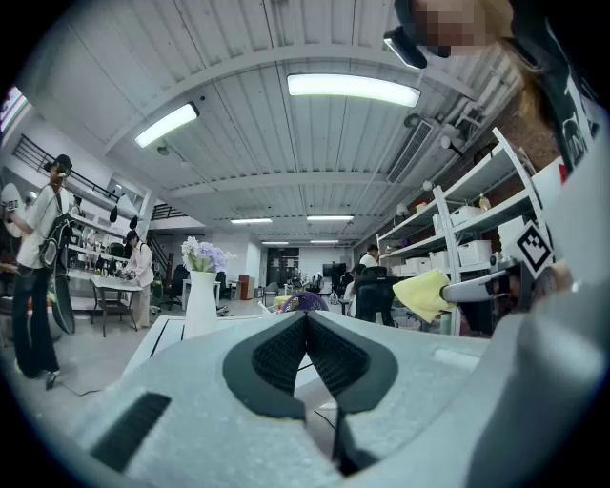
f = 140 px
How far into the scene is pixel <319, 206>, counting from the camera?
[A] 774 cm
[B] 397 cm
B

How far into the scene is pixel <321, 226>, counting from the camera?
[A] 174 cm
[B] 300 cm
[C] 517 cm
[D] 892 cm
C

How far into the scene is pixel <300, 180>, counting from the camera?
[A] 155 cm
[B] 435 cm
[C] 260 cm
C

